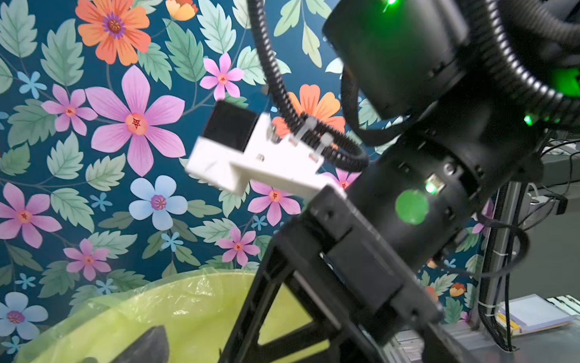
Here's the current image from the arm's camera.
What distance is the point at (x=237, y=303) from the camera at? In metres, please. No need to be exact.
Depth: 0.29 meters.
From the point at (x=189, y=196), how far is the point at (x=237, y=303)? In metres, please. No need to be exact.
Around 0.20 meters, point to point.
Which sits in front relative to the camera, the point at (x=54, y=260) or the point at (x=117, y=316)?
That's the point at (x=117, y=316).
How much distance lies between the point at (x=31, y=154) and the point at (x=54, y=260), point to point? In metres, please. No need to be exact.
0.16 meters
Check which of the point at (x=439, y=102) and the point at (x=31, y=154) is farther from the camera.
That would be the point at (x=31, y=154).
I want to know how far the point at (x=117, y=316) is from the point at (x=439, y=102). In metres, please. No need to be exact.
I'd say 0.30 meters.
